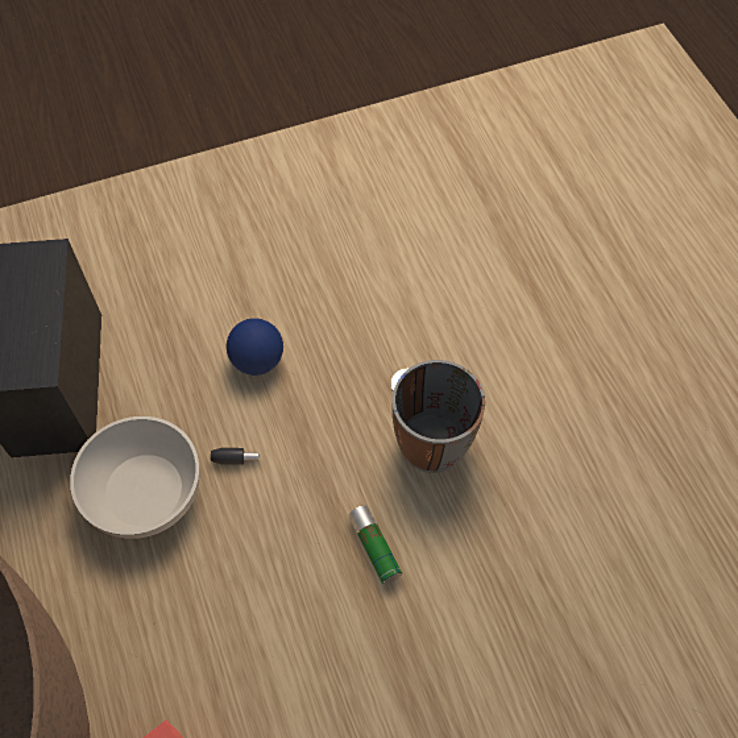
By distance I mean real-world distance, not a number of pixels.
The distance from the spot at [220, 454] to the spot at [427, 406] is 14 centimetres.
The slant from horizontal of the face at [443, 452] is 87 deg.
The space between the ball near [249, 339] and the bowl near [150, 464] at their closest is 6 centimetres.
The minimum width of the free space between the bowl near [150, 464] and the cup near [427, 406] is 13 centimetres.
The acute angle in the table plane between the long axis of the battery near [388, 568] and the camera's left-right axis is 64 deg.
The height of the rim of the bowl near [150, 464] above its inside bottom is 3 centimetres.
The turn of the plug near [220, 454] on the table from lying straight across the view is 1 deg.
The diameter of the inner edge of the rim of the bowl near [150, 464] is 8 centimetres.
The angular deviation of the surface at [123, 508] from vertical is 90 deg.
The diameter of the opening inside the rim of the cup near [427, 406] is 5 centimetres.
